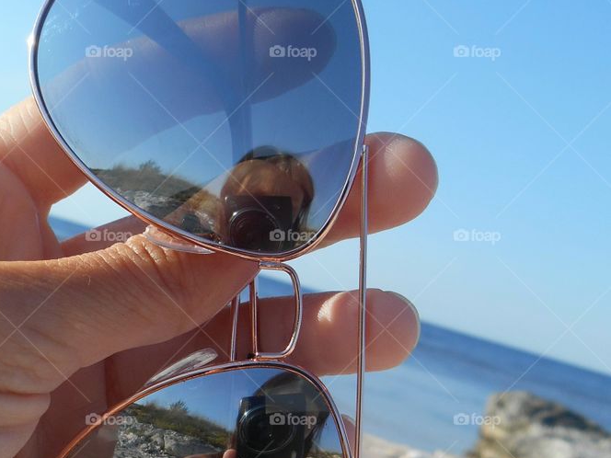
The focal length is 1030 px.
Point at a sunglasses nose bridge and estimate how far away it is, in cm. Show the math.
Pixel: (255, 315)
Edges: (252, 360), (286, 264)
Size in pixels = √((286 - 252)² + (360 - 264)²) = 102 px
Actual size ≈ 1.8 cm
Depth = focal length · actual size / size in pixels = 1030 · 1.8 / 102 = 18.2 cm
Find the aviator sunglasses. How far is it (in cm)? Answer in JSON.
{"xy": [212, 431], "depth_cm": 16.7}
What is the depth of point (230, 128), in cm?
16.2
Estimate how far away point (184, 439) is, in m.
0.169
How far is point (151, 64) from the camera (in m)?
0.165
